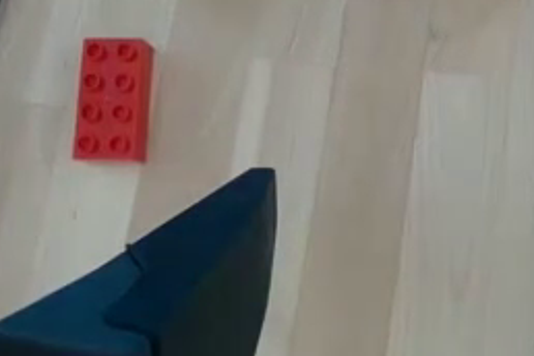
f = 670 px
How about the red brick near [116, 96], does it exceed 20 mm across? Yes.
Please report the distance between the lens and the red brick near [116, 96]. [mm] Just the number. 348
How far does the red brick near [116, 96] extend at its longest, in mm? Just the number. 63
